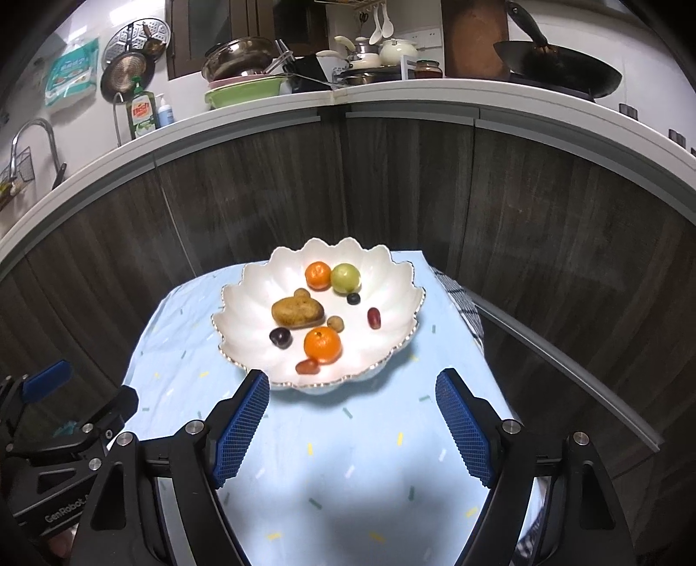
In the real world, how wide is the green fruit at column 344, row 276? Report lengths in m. 0.045 meters
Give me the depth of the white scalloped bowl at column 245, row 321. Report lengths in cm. The depth is 37.9 centimeters.
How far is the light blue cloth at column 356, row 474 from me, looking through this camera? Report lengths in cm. It's 23.0 centimeters away.
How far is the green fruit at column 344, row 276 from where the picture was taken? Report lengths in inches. The depth is 16.2 inches.
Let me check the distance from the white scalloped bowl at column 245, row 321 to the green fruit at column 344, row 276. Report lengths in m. 0.166 meters
